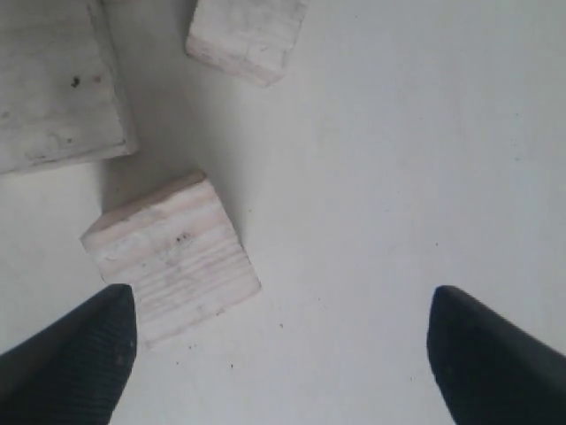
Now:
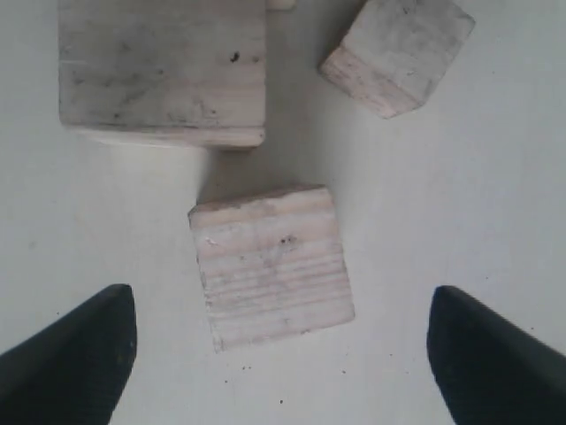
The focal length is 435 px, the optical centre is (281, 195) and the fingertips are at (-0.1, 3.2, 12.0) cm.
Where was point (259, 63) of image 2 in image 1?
[102, 82]
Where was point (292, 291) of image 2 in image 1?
[199, 281]
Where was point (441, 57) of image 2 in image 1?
[289, 25]
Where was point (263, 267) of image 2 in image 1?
[166, 267]
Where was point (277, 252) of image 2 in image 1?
[176, 251]
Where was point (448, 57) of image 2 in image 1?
[296, 24]
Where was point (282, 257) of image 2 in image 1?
[182, 253]
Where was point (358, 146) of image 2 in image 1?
[243, 119]
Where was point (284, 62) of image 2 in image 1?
[147, 51]
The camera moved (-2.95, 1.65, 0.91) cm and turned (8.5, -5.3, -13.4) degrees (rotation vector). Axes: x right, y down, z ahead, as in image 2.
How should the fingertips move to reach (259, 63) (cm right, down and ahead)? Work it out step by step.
In image 1: (102, 82)
Lens distortion: small
Without the rotation = (102, 82) rotated by (-8.5, 5.3, 13.4) degrees = (174, 119)
Disparity in x = 174 - 259 = -85 px
Pixels from centre = 174 - 281 = -107 px
Depth = (focal length · move right - pixels from centre · move ahead) / disparity = (435 · (-2.95) - (-107) · 0.91) / (-85) = (-1283.25 - (-97.37)) / (-85) = -1185.88 / (-85) = 14.0 cm
Right of the camera = (x - centre x) · depth / focal length = (259 - 281) · 14.0 / 435 = -0.7 cm
Down from the camera = (y - centre y) · depth / focal length = (63 - 195) · 14.0 / 435 = -4.2 cm
From the fingertips = (right, down, depth) - fingertips = (-0.7, -4.2, 14.0) - (-0.1, 3.2, 12.0) = (-0.6, -7.4, 2.0) cm
Between the fingers? no
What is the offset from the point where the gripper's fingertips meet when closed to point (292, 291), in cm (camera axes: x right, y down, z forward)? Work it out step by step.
In image 1: (199, 281)
Lens distortion: small
Without the rotation = (199, 281) rotated by (-8.5, 5.3, 13.4) degrees = (212, 331)
Disparity in x = 212 - 292 = -80 px
Pixels from centre = 212 - 281 = -69 px
Depth = (focal length · move right - pixels from centre · move ahead) / disparity = (435 · (-2.95) - (-69) · 0.91) / (-80) = (-1283.25 - (-62.79)) / (-80) = -1220.46 / (-80) = 15.3 cm
Right of the camera = (x - centre x) · depth / focal length = (292 - 281) · 15.3 / 435 = 0.4 cm
Down from the camera = (y - centre y) · depth / focal length = (291 - 195) · 15.3 / 435 = 3.4 cm
From the fingertips = (right, down, depth) - fingertips = (0.4, 3.4, 15.3) - (-0.1, 3.2, 12.0) = (0.5, 0.2, 3.3) cm
Between the fingers? no
